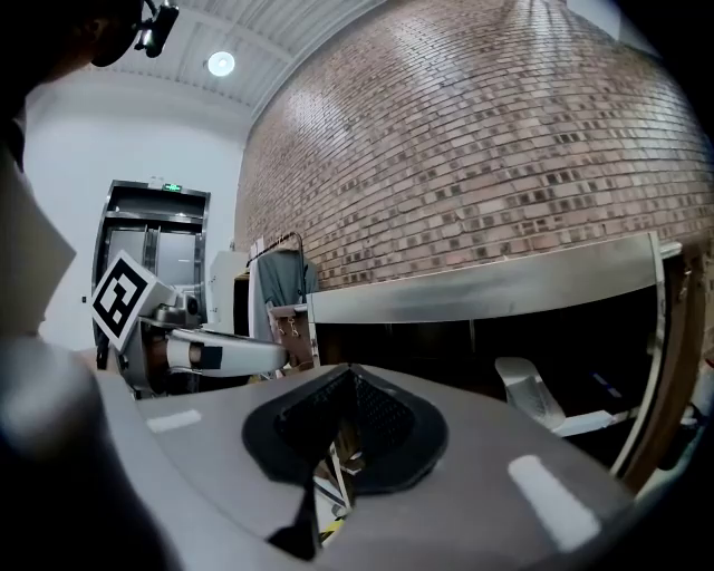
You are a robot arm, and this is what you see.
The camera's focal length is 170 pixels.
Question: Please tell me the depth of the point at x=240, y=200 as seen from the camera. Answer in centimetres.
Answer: 261.3

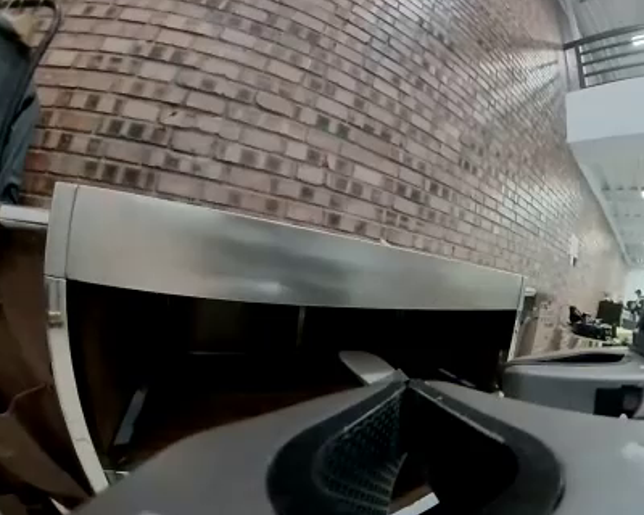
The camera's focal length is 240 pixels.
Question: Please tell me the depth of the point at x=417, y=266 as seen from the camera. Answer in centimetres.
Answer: 30.7

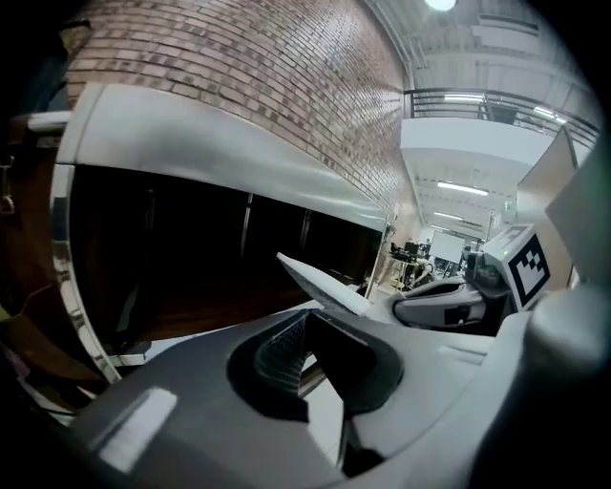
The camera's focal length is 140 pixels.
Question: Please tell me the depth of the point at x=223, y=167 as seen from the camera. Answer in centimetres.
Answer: 12.8

